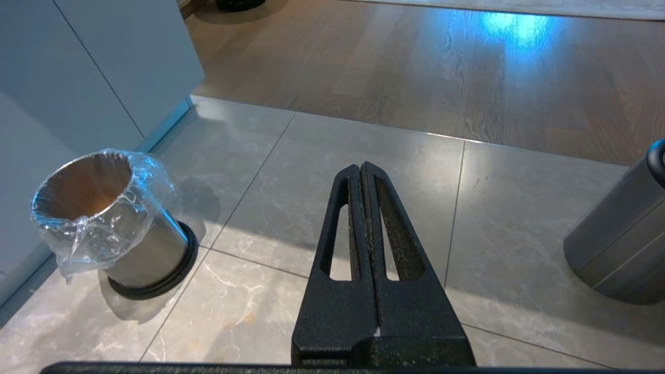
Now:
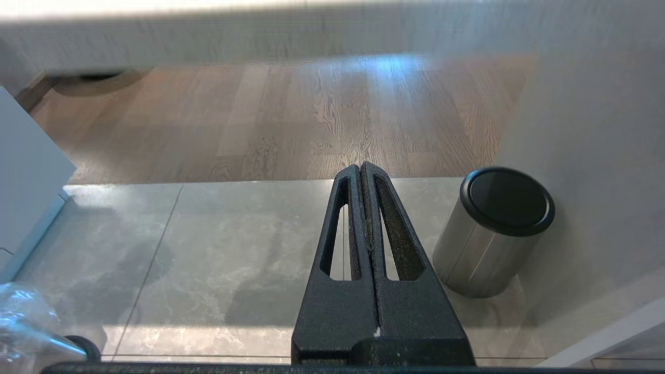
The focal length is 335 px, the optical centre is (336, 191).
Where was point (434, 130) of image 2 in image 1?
[582, 108]
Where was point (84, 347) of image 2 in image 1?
[187, 233]
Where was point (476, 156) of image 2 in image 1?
[637, 145]
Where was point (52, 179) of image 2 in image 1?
[183, 83]
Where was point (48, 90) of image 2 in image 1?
[191, 14]
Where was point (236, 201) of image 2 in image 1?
[345, 138]
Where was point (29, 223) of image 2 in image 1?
[161, 114]
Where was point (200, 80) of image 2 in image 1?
[326, 23]
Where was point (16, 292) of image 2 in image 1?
[148, 158]
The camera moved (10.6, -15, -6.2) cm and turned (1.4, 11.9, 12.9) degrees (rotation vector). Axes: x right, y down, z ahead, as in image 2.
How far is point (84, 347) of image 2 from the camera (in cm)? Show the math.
Same point in image 1: (187, 233)
Lens distortion: small
Corrected for the turn = (187, 233) rotated by (-1.4, -11.9, -12.9) degrees = (110, 292)
Disparity in y = 292 − 347 = -55 px
Pixels from centre = 292 − 191 = 101 px
Depth = (focal length × move down − pixels from centre × move ahead) / disparity = (335 × (-15) − 101 × (-6.2)) / (-55) = (-5025 − (-626.2)) / (-55) = -4398.8 / (-55) = 80.0 cm
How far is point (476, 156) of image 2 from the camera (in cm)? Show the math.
Same point in image 1: (637, 145)
Lens distortion: small
Corrected for the turn = (637, 145) rotated by (-1.4, -11.9, -12.9) degrees = (516, 109)
Disparity in y = 109 − 156 = -47 px
Pixels from centre = 109 − 191 = -82 px
Depth = (focal length × move down − pixels from centre × move ahead) / disparity = (335 × (-15) − (-82) × (-6.2)) / (-47) = (-5025 − 508.4) / (-47) = -5533.4 / (-47) = 117.7 cm
